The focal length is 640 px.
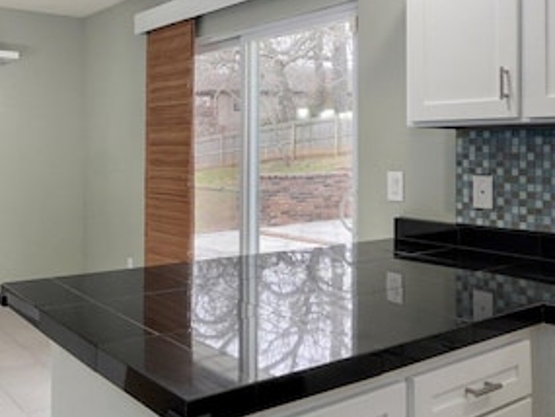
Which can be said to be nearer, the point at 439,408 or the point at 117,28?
the point at 439,408

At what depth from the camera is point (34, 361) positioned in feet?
12.5

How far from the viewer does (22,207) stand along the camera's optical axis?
5174 millimetres

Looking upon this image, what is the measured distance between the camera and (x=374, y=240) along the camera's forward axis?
282 cm

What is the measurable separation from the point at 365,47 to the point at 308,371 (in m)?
2.05

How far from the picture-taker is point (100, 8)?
16.6 feet

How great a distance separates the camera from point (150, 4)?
444 cm

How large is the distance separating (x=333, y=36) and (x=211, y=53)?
1.12 metres

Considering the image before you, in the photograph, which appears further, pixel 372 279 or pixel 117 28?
pixel 117 28

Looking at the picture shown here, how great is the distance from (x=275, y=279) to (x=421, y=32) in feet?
3.47

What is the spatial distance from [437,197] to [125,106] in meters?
2.92

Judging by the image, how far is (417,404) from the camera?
140 centimetres

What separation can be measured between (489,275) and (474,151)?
62 centimetres

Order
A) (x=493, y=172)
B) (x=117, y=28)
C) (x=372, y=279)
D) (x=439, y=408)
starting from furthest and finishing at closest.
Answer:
(x=117, y=28), (x=493, y=172), (x=372, y=279), (x=439, y=408)

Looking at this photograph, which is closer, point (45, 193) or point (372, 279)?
point (372, 279)

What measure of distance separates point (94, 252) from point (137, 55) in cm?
175

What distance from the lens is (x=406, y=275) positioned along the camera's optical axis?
6.60ft

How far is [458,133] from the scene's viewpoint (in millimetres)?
2543

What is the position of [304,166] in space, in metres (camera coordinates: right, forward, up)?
(0.14, 3.44, 0.23)

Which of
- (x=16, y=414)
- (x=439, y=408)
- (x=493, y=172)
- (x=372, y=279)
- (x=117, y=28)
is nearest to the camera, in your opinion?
(x=439, y=408)

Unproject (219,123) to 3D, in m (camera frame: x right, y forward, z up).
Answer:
(-0.37, 4.01, 0.54)

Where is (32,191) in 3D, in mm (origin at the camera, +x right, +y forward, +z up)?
(-2058, 5205, 140)

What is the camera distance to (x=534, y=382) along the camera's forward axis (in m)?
1.74
